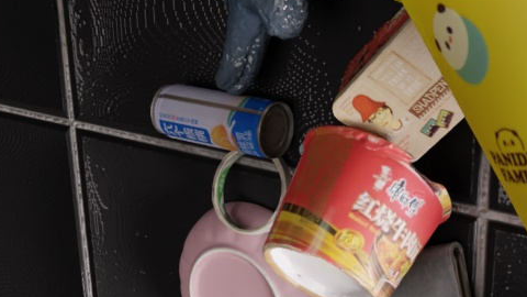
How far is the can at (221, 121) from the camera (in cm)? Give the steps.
Endpoints: (150, 108), (292, 133)
True size ≈ 13.6 cm
Size in the image = √((292 - 150)² + (133 - 108)²) = 144 px
Focal length ≈ 1010 px
Distance = focal length × true size / size in the image = 1010 × 13.6 / 144 = 95.4 cm
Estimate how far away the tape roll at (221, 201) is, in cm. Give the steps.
Endpoints: (240, 152), (240, 234)
True size ≈ 7.8 cm
Size in the image = 234 - 152 = 82 px
Distance = focal length × true size / size in the image = 1010 × 7.8 / 82 = 96.1 cm
